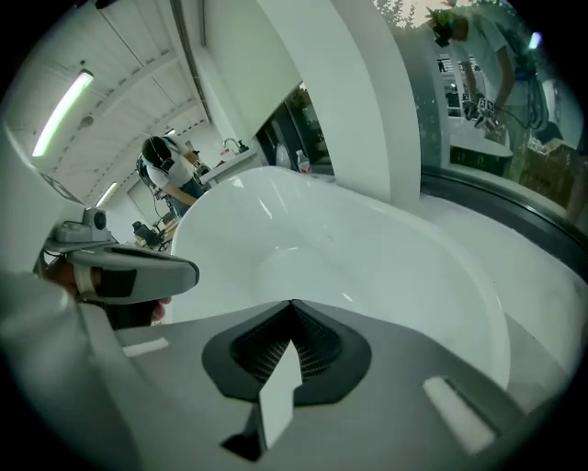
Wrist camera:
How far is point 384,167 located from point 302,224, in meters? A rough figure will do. approx 0.55 meters
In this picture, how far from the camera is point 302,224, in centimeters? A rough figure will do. Roughly 78 centimeters from the viewpoint.
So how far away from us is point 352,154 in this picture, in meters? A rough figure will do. Roughly 0.32 meters from the viewpoint.
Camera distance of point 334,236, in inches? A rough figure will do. Roughly 21 inches from the viewpoint.
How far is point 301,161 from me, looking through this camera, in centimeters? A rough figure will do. I'd estimate 72 centimeters.
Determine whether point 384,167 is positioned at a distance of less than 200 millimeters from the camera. no
